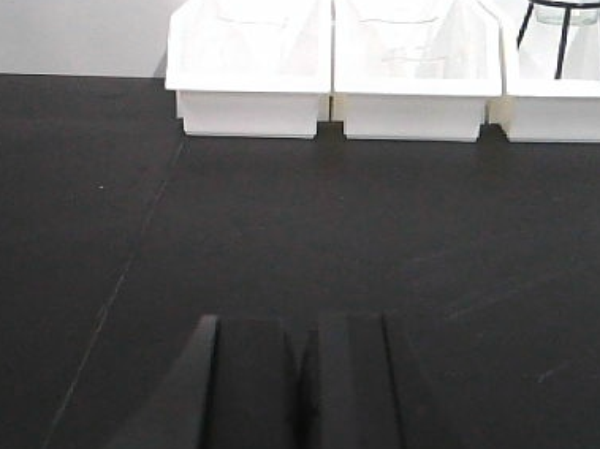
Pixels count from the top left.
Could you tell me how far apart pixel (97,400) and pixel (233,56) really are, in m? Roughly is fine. about 0.53 m
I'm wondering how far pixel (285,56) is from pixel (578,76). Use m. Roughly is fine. about 0.30 m
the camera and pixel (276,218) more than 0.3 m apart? yep
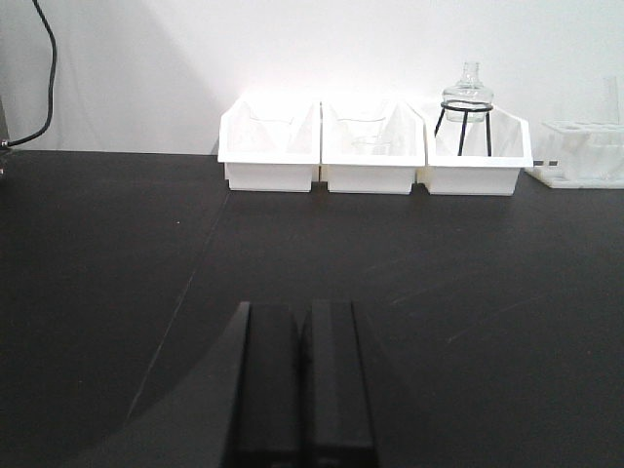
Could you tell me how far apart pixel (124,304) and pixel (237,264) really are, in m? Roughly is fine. about 0.13 m
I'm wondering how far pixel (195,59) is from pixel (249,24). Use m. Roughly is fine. about 0.11 m
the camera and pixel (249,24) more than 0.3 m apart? yep
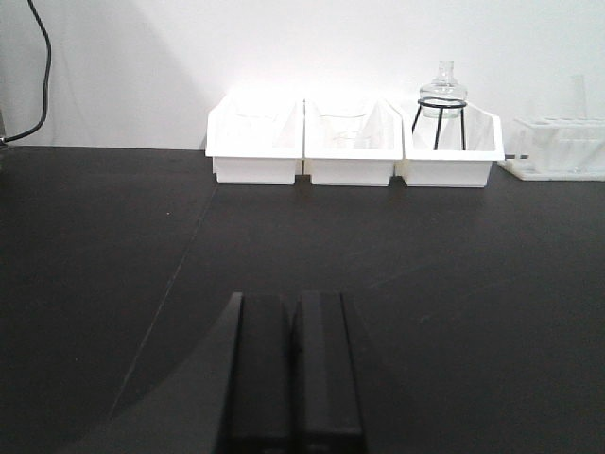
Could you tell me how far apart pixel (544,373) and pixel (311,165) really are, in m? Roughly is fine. about 0.45 m
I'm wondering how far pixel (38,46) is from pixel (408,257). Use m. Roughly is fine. about 0.76 m
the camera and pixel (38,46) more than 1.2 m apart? nope
